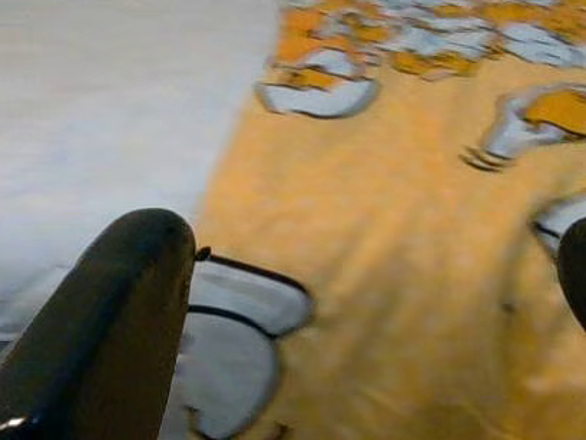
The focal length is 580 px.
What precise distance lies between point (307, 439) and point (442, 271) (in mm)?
170

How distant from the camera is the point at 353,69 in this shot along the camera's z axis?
2.310 ft

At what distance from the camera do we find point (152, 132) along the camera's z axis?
24.78 inches

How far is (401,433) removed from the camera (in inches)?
17.92

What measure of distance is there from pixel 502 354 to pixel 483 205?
11.7cm

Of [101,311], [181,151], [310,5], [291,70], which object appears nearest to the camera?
[101,311]

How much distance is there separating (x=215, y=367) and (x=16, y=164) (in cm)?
29.1

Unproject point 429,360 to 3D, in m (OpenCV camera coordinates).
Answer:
(0.103, 0.106, 0.439)

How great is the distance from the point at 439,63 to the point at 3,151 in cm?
51.8

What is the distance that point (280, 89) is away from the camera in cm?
65.2

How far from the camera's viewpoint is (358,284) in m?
0.443

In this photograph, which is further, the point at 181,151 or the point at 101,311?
the point at 181,151

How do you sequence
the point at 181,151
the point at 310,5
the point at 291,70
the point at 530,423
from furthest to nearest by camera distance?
the point at 310,5 → the point at 291,70 → the point at 181,151 → the point at 530,423

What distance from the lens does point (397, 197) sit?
47.4cm

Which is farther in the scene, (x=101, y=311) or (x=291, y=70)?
(x=291, y=70)

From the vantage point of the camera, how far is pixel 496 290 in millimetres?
432

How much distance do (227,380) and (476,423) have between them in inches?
7.71

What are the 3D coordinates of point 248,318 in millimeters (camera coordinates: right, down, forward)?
(-33, 75, 451)

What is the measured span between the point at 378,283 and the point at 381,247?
0.028 metres

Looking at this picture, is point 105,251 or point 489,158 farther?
point 489,158

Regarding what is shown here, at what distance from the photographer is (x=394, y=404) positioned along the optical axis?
1.472 ft

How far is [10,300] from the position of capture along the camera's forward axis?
47.7cm

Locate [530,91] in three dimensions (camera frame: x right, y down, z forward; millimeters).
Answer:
(271, -146, 633)
